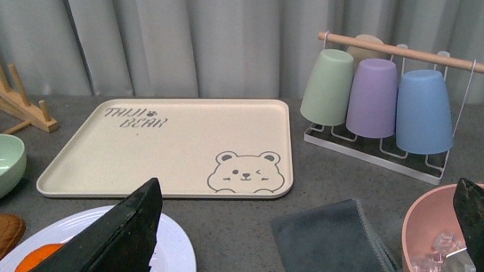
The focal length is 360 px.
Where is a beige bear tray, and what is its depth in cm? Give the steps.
Position in the image: (169, 148)
Endpoints: (63, 148), (291, 149)
Size in the image = √((291 - 63)² + (149 - 148)²) = 228 px
Actual size ≈ 39.0 cm
Depth = focal length · actual size / size in the image = 360 · 39.0 / 228 = 61.6 cm
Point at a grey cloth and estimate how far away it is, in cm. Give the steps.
Position in the image: (338, 250)
Endpoints: (285, 269), (381, 240)
Size in the image = √((381 - 285)² + (269 - 240)²) = 100 px
Actual size ≈ 12.3 cm
Depth = focal length · actual size / size in the image = 360 · 12.3 / 100 = 44.3 cm
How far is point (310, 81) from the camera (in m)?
0.585
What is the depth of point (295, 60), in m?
0.756
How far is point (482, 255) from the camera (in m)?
0.088
